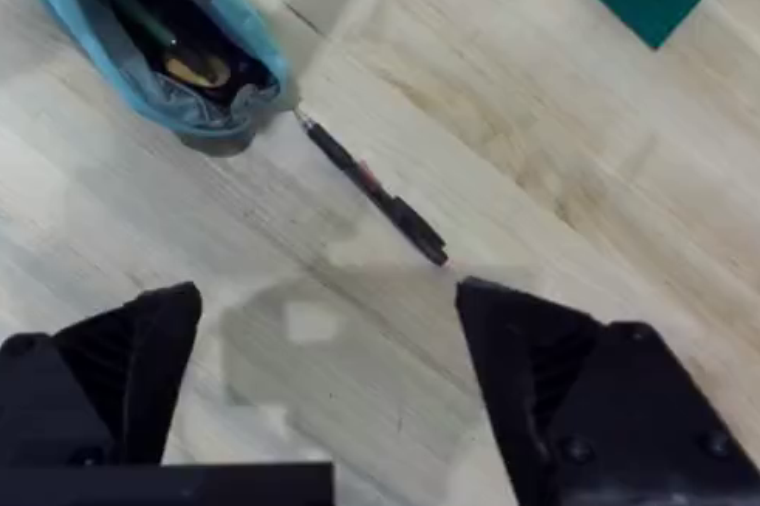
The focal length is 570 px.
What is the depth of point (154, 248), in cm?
38.0
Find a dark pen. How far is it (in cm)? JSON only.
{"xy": [372, 189], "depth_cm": 38.4}
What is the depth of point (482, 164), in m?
0.389
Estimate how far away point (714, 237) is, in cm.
39.6
